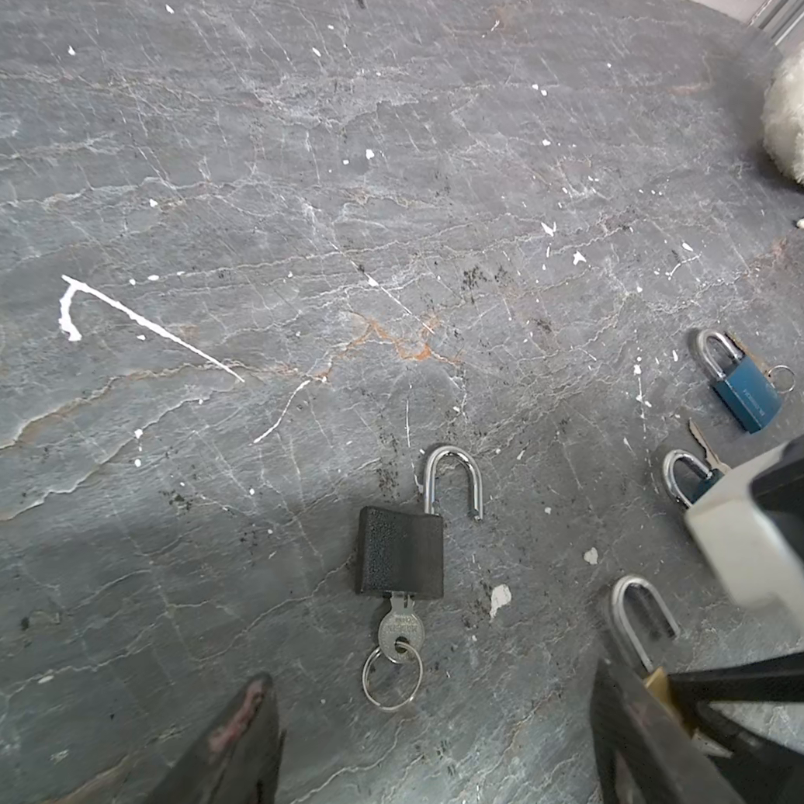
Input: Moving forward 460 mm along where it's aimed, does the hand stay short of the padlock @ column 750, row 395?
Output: nope
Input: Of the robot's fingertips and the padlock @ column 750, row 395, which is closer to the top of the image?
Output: the padlock @ column 750, row 395
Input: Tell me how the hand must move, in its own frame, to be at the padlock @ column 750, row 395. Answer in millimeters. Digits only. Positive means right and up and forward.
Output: [186, -42, 216]
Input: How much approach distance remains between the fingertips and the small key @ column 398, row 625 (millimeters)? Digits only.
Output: 72
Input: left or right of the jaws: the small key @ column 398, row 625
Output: left
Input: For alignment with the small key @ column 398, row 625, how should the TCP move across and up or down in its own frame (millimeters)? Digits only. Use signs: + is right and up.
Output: [-14, -57]
